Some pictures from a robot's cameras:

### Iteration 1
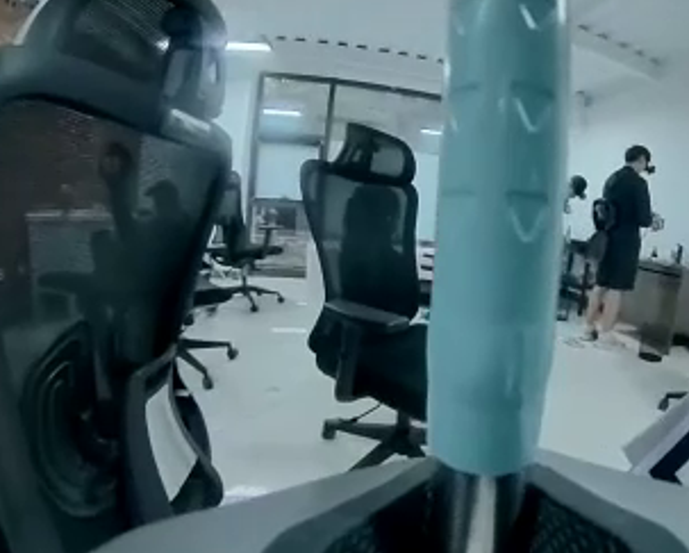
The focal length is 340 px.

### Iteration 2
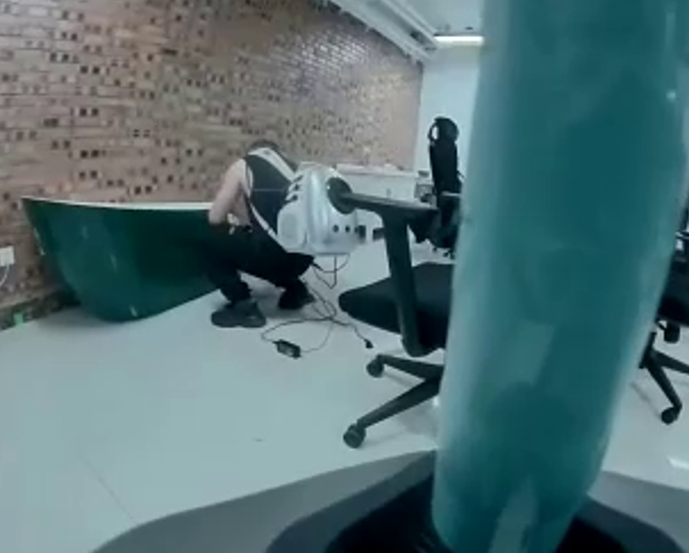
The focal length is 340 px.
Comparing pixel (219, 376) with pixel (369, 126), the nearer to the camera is pixel (219, 376).
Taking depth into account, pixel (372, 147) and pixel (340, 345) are 3.2 m apart.
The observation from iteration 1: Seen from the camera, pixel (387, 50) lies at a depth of 3.8 m.
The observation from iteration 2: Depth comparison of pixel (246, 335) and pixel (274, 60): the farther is pixel (274, 60).
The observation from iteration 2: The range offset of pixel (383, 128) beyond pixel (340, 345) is 2.6 m.
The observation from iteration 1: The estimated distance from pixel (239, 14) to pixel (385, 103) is 2.1 m.
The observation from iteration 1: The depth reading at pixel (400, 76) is 4.0 m.
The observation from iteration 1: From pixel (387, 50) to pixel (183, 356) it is 3.9 m.
